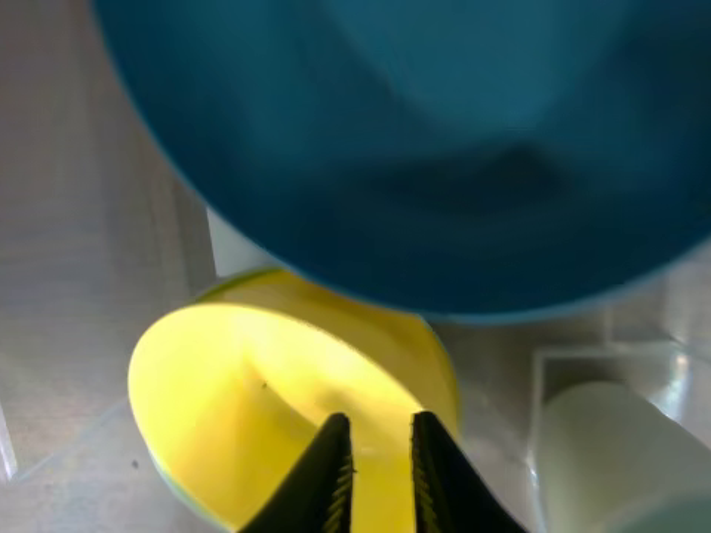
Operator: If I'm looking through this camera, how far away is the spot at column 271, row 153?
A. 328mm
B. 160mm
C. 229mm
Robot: B
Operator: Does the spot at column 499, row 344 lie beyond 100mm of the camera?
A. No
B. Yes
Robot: B
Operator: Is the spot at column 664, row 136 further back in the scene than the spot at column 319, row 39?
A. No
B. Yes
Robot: A
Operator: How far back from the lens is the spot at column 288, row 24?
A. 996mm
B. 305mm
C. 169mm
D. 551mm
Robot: C
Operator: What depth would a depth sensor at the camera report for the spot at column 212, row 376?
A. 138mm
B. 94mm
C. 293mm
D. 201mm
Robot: D
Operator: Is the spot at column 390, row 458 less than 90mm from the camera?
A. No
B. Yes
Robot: A
